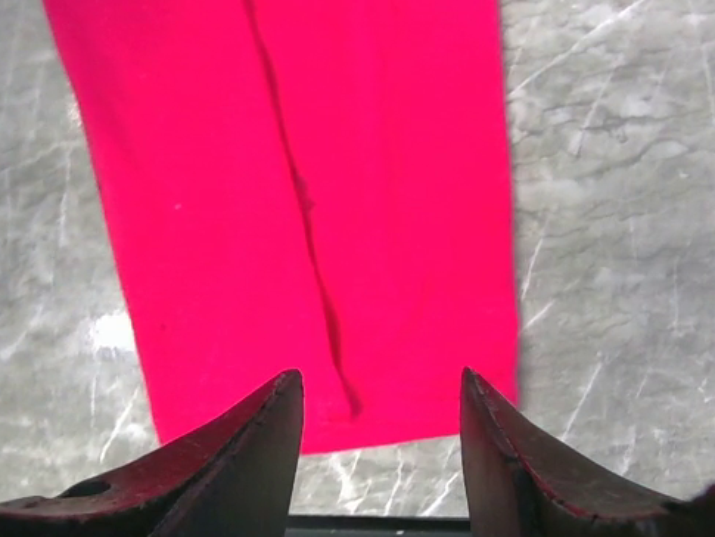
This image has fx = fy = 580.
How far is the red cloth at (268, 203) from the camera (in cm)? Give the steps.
True size ~ 19.9 cm
Opposite edges: (106, 212), (510, 192)
Size in the image = sqrt((510 - 106)**2 + (212 - 192)**2) = 404 px
Distance = focal length * true size / size in the image = 580 * 19.9 / 404 = 28.6 cm
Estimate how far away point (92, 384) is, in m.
0.310
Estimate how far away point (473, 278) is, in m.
0.278
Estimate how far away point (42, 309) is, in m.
0.302
